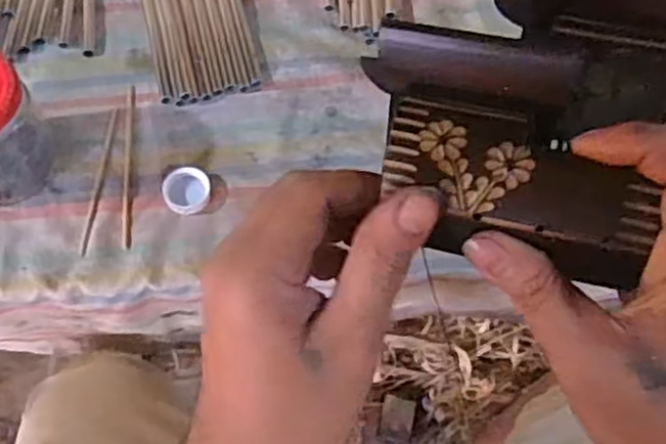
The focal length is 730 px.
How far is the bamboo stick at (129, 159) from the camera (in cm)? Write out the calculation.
Opposite edges: (130, 88), (126, 250)
Real span ≈ 11.3 cm
Apparent span = √((130 − 126)² + (250 − 88)²) = 162 px
Depth = focal length × real span / apparent span = 730 × 11.3 / 162 = 50.9 cm
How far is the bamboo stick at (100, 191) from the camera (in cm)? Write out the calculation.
Opposite edges: (117, 107), (82, 257)
Real span ≈ 10.5 cm
Apparent span = √((117 − 82)² + (257 − 107)²) = 154 px
Depth = focal length × real span / apparent span = 730 × 10.5 / 154 = 49.8 cm
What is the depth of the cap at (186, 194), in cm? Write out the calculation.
Opposite edges: (160, 191), (211, 191)
Real span ≈ 3.4 cm
Apparent span = 211 − 160 = 51 px
Depth = focal length × real span / apparent span = 730 × 3.4 / 51 = 48.7 cm
